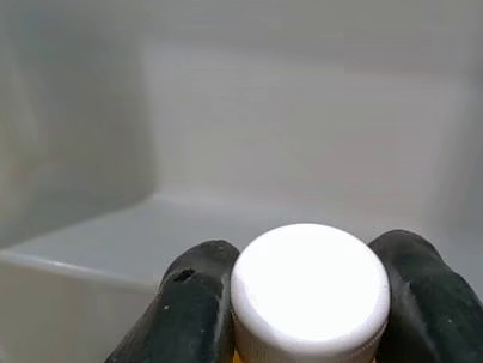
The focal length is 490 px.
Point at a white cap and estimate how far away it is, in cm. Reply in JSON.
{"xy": [309, 284], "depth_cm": 7.8}
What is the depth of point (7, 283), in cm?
27.4
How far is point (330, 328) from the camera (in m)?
0.073
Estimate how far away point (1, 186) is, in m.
0.265
